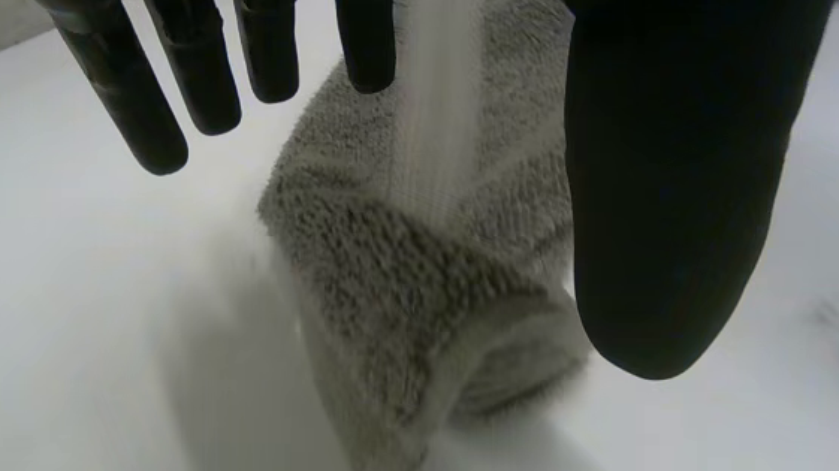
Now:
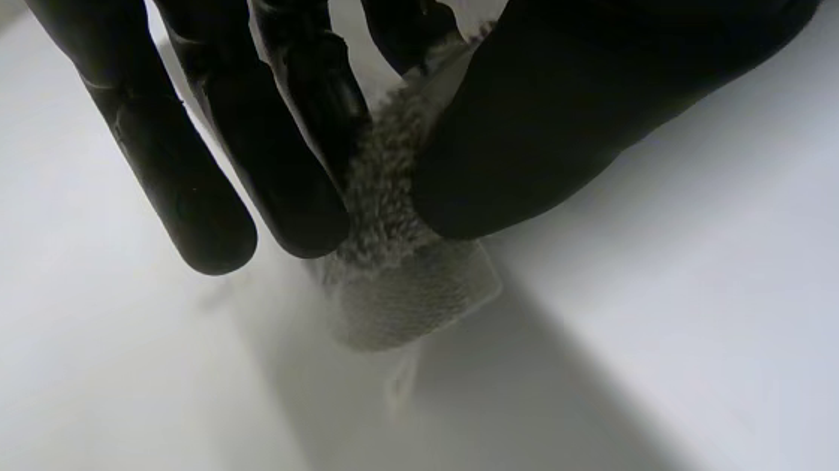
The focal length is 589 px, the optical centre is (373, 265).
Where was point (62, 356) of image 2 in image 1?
out of view
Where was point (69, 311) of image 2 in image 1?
out of view
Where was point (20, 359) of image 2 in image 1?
out of view
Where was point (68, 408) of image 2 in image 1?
out of view
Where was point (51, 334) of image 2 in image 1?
out of view
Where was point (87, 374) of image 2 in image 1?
out of view
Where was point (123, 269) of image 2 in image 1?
out of view
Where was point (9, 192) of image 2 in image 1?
out of view
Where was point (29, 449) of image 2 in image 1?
out of view
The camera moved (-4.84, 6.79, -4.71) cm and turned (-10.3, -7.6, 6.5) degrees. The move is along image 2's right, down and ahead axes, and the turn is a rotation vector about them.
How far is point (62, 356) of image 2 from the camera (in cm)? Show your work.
Same point in image 1: out of view, so can't triangulate
Estimated depth: about 29.0 cm
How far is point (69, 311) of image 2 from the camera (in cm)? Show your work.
Same point in image 1: out of view, so can't triangulate
Estimated depth: about 30.2 cm
